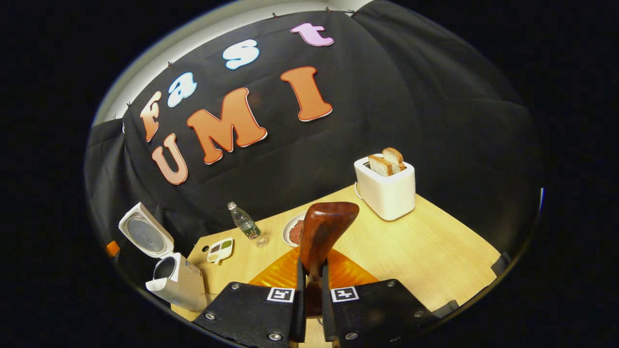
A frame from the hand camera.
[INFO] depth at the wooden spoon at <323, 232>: 3.1 inches
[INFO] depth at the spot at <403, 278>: 8.7 inches
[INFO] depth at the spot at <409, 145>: 29.0 inches
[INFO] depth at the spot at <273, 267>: 3.7 inches
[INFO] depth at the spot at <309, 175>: 29.8 inches
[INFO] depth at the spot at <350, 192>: 26.1 inches
